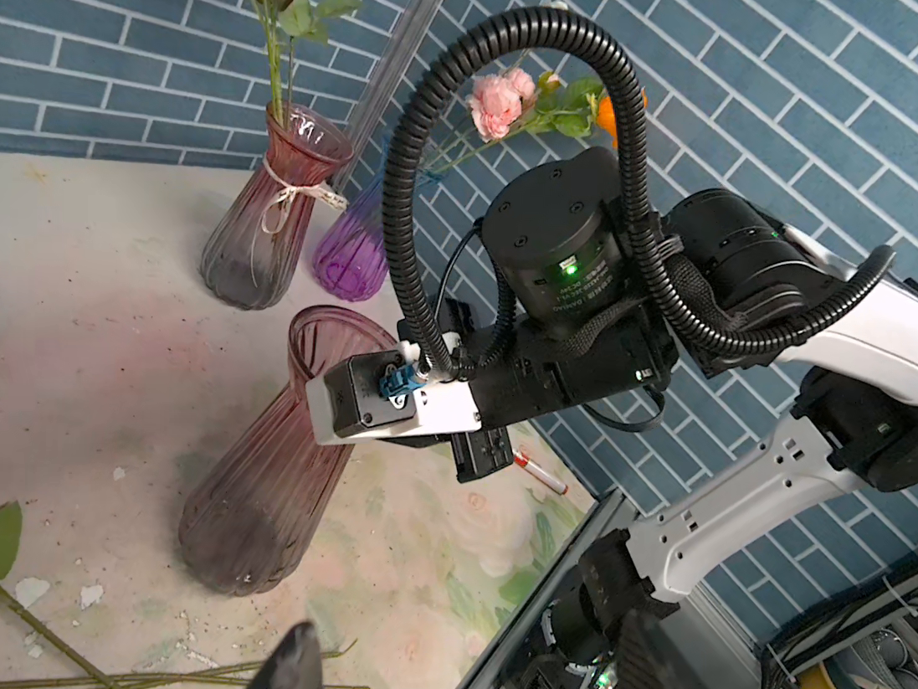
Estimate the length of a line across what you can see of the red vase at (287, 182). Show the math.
True span ≈ 22.7 cm
Opposite edges: (228, 302), (321, 116)
Apparent span = √((321 - 228)² + (302 - 116)²) = 208 px
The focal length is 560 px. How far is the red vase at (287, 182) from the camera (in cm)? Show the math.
Depth = focal length × true span / apparent span = 560 × 22.7 / 208 = 61.1 cm
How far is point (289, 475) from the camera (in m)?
0.397
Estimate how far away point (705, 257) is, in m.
0.263
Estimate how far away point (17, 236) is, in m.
0.566
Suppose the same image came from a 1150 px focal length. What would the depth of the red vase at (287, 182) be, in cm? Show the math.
Depth = focal length × true span / apparent span = 1150 × 22.7 / 208 = 125.5 cm
